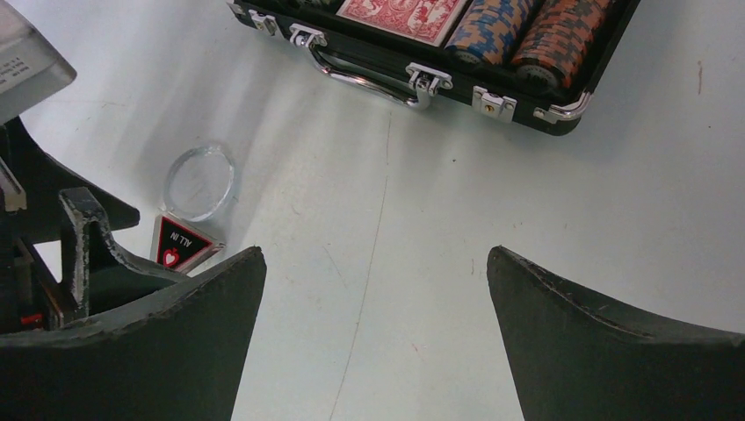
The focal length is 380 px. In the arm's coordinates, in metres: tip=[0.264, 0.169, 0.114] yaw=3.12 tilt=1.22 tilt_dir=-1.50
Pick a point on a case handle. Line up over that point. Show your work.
Case handle: pixel (428, 79)
Where the gripper would land: (417, 289)
Offset right in the image ≈ 0.019 m
Offset up in the image ≈ 0.131 m
Image right, in the arm's axes = (cos(yaw), sin(yaw)) = (cos(3.12), sin(3.12)) = (-1.000, 0.022)
Image up, in the arm's axes = (-sin(yaw), cos(yaw)) = (-0.022, -1.000)
Move = offset right × image right + offset up × image up = 0.019 × (-1.000, 0.022) + 0.131 × (-0.022, -1.000) = (-0.022, -0.131) m
New position = tip + move = (0.264, 0.169) + (-0.022, -0.131) = (0.242, 0.038) m
Distance to move = √((-0.022)² + (-0.131)²) = 0.133 m
Already lined up (within 0.02 m)? 0.133 ≥ 0.02, so no
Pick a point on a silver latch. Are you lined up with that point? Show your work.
Silver latch: pixel (495, 105)
Where the gripper would land: (417, 289)
Offset right in the image ≈ 0.059 m
Offset up in the image ≈ 0.104 m
Image right, in the arm's axes = (cos(yaw), sin(yaw)) = (cos(3.12), sin(3.12)) = (-1.000, 0.022)
Image up, in the arm's axes = (-sin(yaw), cos(yaw)) = (-0.022, -1.000)
Move = offset right × image right + offset up × image up = 0.059 × (-1.000, 0.022) + 0.104 × (-0.022, -1.000) = (-0.061, -0.103) m
New position = tip + move = (0.264, 0.169) + (-0.061, -0.103) = (0.203, 0.066) m
Distance to move = √((-0.061)² + (-0.103)²) = 0.120 m
Lined up (within 0.02 m)? 0.120 ≥ 0.02, so no
